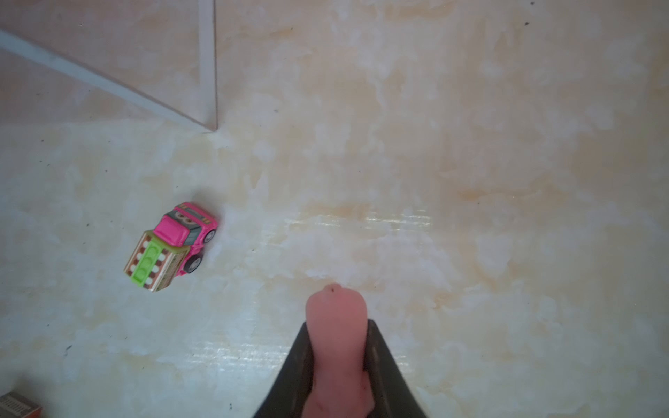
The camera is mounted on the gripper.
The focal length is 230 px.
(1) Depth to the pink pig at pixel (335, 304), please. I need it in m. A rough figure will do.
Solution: 0.08 m
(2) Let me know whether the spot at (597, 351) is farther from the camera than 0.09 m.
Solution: Yes
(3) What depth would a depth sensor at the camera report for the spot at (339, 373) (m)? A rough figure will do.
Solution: 0.07 m
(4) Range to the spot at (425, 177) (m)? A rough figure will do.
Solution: 0.17 m
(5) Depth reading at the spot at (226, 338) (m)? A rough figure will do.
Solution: 0.18 m
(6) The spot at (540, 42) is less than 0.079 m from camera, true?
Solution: No
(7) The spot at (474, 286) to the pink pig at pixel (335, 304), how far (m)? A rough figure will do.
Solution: 0.13 m
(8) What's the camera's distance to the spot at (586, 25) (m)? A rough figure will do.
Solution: 0.17 m
